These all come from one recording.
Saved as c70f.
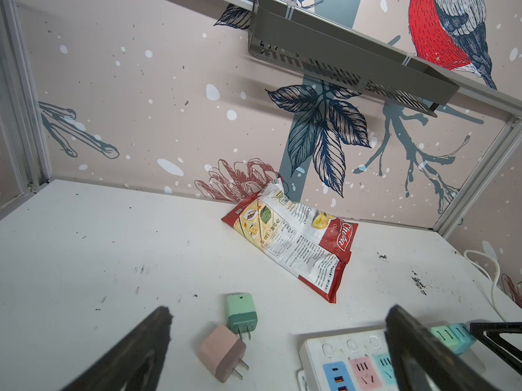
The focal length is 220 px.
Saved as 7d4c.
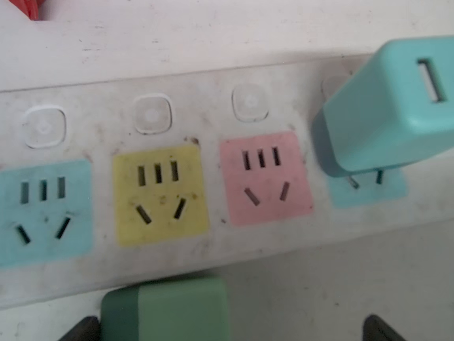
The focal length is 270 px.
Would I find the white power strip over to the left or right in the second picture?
left
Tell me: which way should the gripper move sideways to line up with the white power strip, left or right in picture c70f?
right
